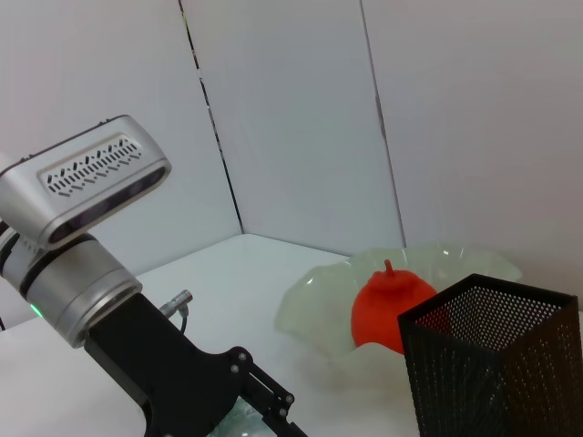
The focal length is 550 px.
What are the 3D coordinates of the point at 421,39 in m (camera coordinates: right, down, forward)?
(0.119, -0.174, 0.535)

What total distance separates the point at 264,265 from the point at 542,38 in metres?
0.483

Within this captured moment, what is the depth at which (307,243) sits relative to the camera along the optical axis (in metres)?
0.837

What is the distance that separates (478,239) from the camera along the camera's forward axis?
56.7 centimetres

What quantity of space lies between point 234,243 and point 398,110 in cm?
44.2

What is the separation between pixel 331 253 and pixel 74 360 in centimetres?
35.6

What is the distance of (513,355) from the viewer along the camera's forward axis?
0.896ft

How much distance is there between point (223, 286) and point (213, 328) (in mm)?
124

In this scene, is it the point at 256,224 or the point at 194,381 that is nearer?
the point at 194,381

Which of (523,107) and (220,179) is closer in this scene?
(523,107)

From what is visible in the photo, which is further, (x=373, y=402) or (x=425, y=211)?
(x=425, y=211)

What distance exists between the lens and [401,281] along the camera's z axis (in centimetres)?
47.8

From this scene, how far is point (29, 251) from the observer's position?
11.87 inches

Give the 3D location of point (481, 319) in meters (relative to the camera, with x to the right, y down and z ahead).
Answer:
(0.119, 0.064, 0.360)

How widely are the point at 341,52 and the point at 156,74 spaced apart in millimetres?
368

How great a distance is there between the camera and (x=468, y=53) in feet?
1.637

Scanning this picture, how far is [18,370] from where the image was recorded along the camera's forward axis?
2.134 ft

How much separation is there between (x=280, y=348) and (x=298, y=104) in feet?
1.087

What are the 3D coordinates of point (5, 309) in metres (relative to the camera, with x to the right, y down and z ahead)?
(-0.425, 0.130, 0.810)

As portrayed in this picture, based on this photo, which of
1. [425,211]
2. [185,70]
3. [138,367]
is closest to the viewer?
[138,367]

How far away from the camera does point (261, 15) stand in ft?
2.368

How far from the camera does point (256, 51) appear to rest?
2.503ft

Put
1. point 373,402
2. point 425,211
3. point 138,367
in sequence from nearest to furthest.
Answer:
1. point 138,367
2. point 373,402
3. point 425,211
